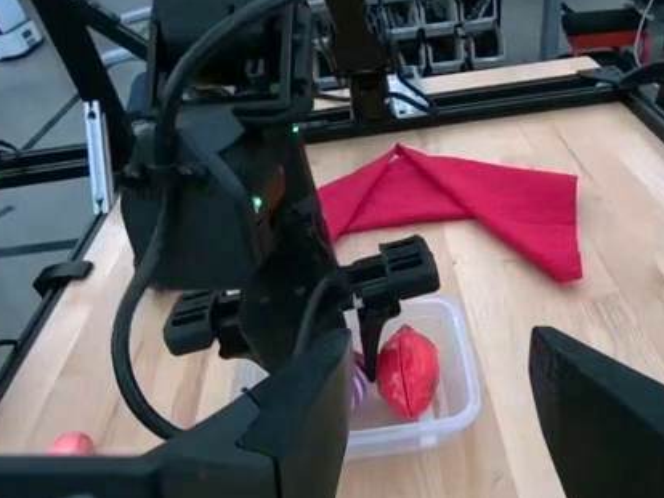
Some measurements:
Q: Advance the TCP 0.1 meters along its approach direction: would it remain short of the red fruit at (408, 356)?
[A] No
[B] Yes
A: [B] Yes
